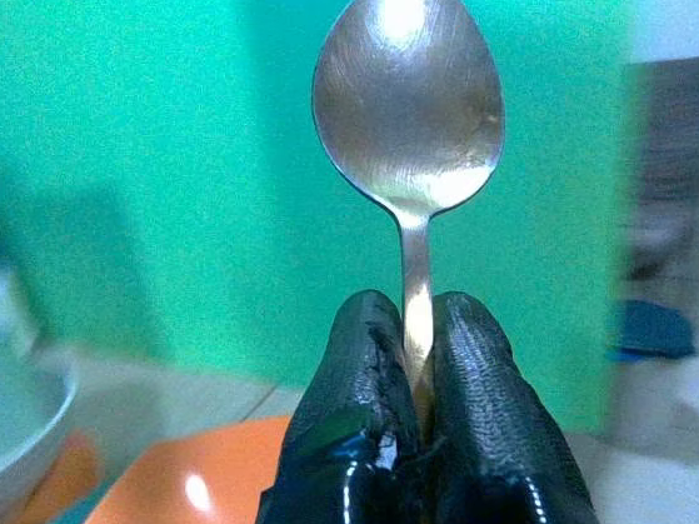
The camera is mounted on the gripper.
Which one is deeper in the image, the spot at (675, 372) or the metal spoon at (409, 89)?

The spot at (675, 372).

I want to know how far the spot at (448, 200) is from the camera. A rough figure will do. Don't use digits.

Eleven centimetres.

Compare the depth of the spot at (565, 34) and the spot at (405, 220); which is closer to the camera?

The spot at (405, 220).

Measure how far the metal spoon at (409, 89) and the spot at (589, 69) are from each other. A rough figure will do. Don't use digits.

Twenty-one centimetres.

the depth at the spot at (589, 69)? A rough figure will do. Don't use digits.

Twenty-seven centimetres.

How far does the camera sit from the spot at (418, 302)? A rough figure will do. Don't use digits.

Ten centimetres.

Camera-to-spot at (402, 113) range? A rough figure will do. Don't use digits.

Twelve centimetres.

